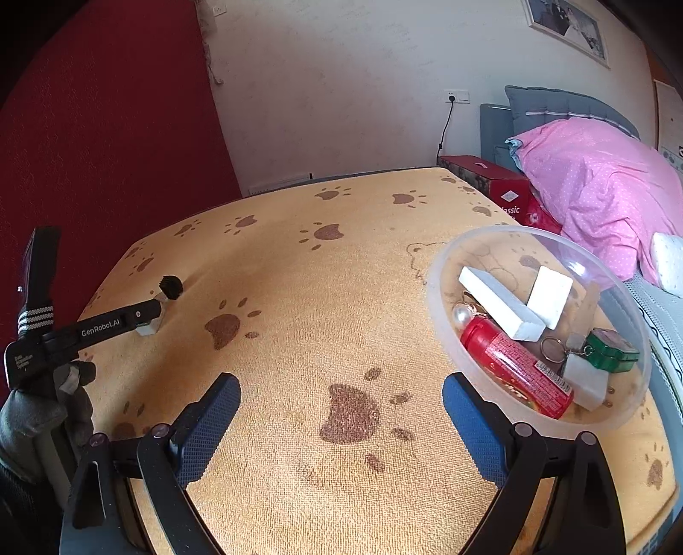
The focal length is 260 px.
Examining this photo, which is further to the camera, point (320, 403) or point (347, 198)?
point (347, 198)

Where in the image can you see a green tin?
[612, 349]

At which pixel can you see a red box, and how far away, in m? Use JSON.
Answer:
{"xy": [491, 184], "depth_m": 0.951}

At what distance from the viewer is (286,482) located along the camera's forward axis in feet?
0.43

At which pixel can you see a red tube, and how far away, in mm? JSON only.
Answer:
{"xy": [513, 363], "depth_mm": 134}

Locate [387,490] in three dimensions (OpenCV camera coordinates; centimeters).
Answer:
(2.6, 10.9, 12.1)

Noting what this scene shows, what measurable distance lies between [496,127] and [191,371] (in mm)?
1796

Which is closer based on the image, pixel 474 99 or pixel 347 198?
pixel 347 198

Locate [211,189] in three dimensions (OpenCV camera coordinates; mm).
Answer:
(-621, -527, 1046)

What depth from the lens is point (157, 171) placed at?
2.094 ft

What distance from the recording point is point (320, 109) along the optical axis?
119.2 cm

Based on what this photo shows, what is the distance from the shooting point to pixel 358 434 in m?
0.15

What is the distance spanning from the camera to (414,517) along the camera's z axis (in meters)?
0.11

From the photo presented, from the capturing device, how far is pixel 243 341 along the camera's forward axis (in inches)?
8.64

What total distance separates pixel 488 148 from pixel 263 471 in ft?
5.88

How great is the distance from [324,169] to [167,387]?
1.52m

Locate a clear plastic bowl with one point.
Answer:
[434,294]

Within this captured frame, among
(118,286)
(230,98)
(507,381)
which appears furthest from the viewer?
(230,98)

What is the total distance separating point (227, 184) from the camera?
1241mm

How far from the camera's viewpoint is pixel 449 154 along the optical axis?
4.434ft

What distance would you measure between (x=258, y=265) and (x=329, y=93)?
1390 mm

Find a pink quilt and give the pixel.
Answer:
[598,187]
